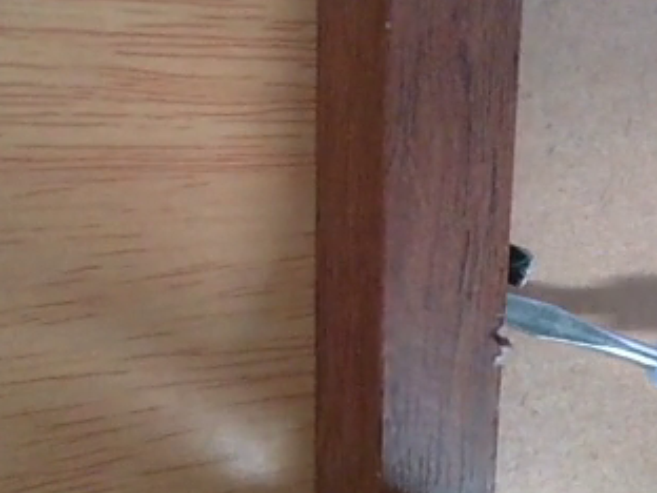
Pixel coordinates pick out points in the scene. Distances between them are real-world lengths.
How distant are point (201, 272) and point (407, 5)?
0.033 meters

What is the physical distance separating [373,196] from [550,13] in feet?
0.116

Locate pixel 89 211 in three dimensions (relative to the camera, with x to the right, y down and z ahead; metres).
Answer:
(-0.022, -0.003, 0.081)

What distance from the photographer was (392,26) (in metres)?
0.075

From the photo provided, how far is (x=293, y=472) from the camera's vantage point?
9.5 cm

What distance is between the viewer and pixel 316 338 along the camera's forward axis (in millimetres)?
92

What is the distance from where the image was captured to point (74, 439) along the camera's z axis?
0.083 metres

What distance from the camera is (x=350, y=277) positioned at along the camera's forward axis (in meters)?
0.083

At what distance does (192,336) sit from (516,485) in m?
0.047

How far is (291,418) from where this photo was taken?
0.307 feet

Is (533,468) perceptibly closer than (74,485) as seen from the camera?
No

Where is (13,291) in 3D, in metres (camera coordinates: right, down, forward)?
(-0.029, 0.004, 0.079)

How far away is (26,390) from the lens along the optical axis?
8.1 cm

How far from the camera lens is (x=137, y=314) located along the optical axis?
0.276ft

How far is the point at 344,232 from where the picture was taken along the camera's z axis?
0.276ft

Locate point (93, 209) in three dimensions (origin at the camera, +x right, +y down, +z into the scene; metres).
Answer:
(-0.022, -0.003, 0.081)

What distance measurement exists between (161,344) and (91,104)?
0.96 inches

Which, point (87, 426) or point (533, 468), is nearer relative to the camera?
point (87, 426)

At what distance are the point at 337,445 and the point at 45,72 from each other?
0.047m

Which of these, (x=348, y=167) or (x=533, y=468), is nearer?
(x=348, y=167)
